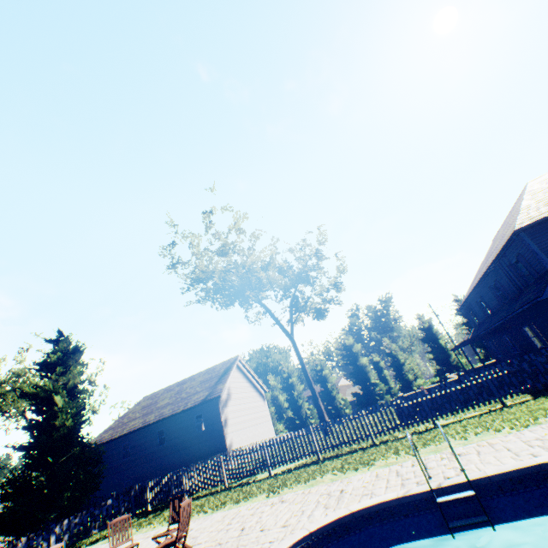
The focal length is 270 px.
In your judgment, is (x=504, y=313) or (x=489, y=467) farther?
(x=504, y=313)

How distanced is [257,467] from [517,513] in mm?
11739

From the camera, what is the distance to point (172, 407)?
97.9 ft

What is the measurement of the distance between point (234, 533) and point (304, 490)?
2506 mm

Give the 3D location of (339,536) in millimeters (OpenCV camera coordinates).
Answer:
(1281, 5133, 5359)

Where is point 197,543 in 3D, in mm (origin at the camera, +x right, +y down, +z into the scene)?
(-1948, 6845, 6965)

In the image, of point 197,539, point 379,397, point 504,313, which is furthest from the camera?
point 379,397

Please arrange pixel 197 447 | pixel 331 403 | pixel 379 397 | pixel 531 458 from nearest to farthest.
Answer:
pixel 531 458 < pixel 197 447 < pixel 379 397 < pixel 331 403

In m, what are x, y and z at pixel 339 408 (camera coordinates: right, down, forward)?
(9.18, 18.90, 38.41)

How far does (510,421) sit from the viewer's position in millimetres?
8023

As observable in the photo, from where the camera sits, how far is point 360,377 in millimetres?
39094

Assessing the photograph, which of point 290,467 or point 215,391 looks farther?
point 215,391

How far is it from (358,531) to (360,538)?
107 millimetres

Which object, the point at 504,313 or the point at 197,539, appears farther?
the point at 504,313

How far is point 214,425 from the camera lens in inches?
1035

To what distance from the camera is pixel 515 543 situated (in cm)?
464

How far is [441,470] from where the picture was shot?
20.0 feet

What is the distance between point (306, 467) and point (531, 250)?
622 inches

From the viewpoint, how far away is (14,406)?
2883 cm

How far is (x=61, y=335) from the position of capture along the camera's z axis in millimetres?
20156

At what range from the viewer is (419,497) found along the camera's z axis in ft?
17.5

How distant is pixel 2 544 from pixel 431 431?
29297mm

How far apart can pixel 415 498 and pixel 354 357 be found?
37.5 metres
